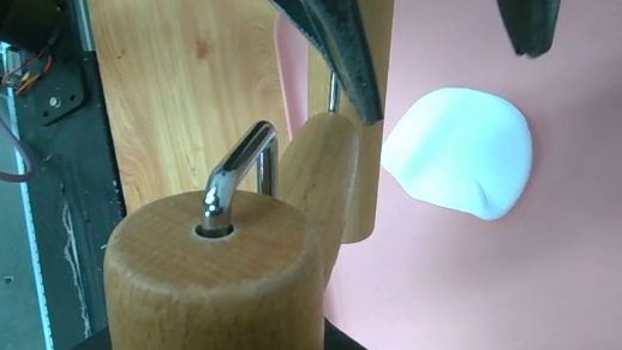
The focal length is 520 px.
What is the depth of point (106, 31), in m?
0.491
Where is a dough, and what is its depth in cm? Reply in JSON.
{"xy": [461, 153], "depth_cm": 31.8}
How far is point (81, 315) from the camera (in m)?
0.490
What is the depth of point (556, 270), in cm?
29.7
